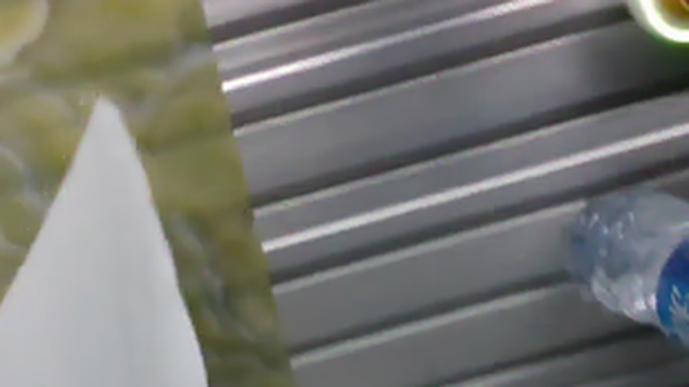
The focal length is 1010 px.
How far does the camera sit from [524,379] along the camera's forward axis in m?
0.51

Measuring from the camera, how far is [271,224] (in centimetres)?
46.7

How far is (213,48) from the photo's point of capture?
447 millimetres

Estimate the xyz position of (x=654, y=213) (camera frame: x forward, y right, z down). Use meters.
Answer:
(0.450, 0.130, 0.009)

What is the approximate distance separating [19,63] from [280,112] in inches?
4.62

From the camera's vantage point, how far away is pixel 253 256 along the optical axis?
1.535 feet

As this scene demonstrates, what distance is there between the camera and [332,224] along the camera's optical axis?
1.562 ft

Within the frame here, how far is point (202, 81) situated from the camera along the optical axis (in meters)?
0.45

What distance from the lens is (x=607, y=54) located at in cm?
49.2

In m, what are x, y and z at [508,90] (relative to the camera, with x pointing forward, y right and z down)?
(0.484, 0.074, -0.047)

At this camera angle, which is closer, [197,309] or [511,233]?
[197,309]

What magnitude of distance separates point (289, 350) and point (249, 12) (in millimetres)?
158

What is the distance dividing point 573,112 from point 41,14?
24.8cm

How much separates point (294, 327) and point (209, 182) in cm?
8.2

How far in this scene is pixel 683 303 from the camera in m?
0.40

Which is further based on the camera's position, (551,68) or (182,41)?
(551,68)

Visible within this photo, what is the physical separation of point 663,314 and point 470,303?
0.344ft

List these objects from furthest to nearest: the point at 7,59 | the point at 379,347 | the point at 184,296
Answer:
1. the point at 379,347
2. the point at 184,296
3. the point at 7,59

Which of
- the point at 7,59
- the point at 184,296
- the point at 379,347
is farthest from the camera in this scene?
the point at 379,347

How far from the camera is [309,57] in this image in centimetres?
45.9

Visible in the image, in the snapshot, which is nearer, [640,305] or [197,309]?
[640,305]

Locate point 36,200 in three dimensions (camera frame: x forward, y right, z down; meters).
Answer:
(0.438, -0.136, 0.002)
